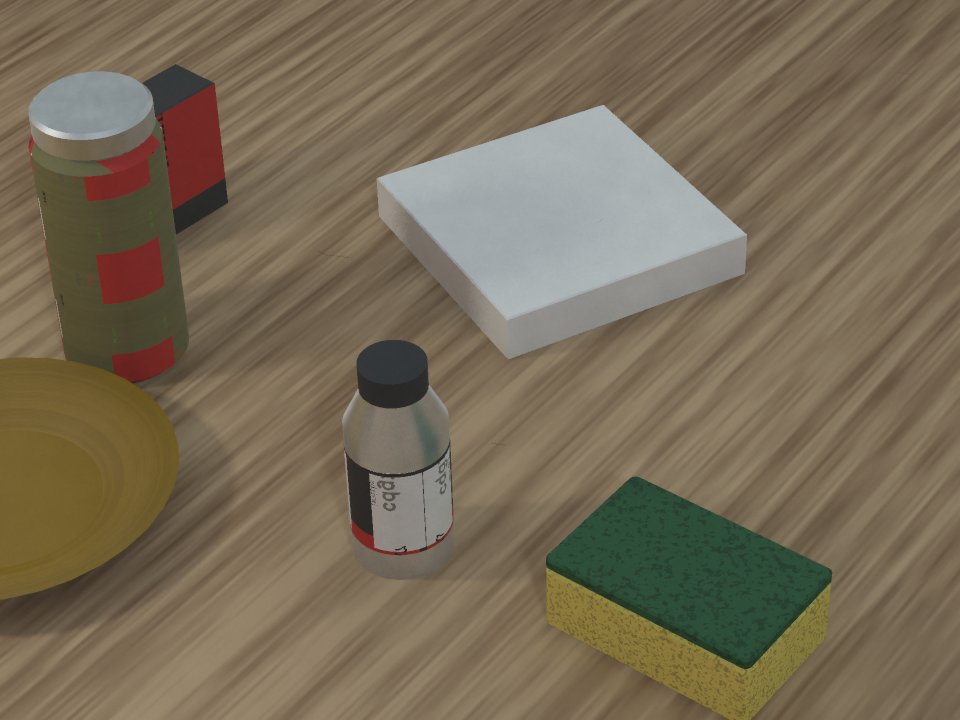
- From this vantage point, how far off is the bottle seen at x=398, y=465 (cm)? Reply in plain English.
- The range from the camera to the bottle seen at x=398, y=465 is 99.8 cm.
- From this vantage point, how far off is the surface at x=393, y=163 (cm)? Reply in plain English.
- The range from the camera to the surface at x=393, y=163 is 129.5 cm.
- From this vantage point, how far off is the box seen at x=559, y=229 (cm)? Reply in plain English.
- The range from the camera to the box seen at x=559, y=229 is 119.8 cm.
